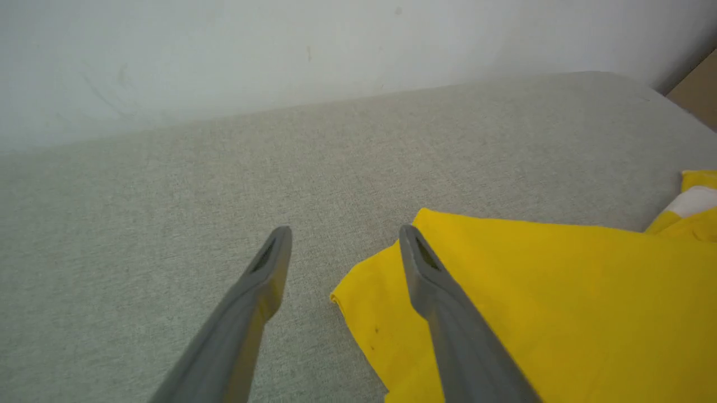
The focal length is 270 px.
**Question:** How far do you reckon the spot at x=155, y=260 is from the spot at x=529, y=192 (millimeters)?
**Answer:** approx 283 mm

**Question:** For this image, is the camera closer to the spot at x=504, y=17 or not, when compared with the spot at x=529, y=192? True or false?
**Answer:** false

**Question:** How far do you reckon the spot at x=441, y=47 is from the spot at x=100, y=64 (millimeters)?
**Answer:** roughly 458 mm

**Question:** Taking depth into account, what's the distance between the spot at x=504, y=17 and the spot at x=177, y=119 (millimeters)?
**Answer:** The distance is about 521 mm.

